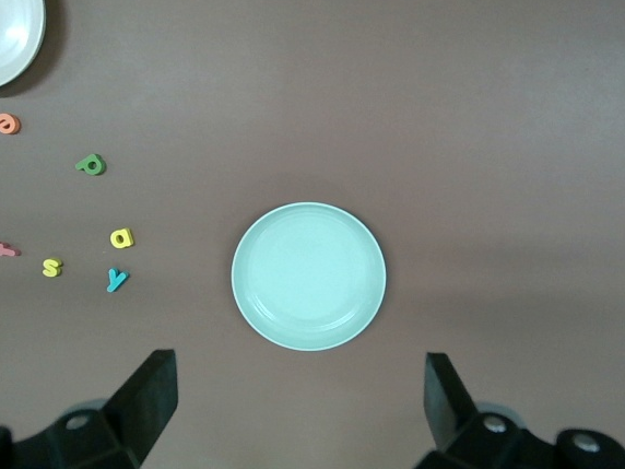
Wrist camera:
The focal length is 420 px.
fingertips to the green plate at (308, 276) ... 0.401 m
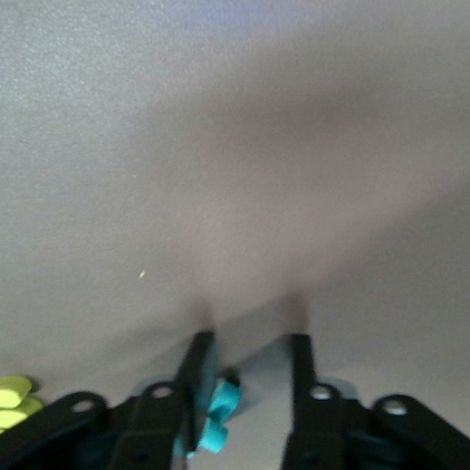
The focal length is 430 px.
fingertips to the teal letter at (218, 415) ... 0.023 m
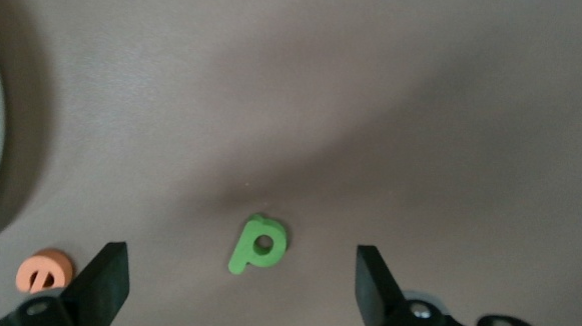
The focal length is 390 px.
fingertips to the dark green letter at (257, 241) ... 0.044 m
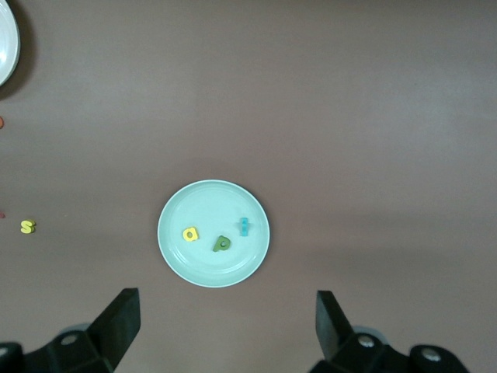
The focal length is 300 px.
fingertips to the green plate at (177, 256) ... 0.417 m
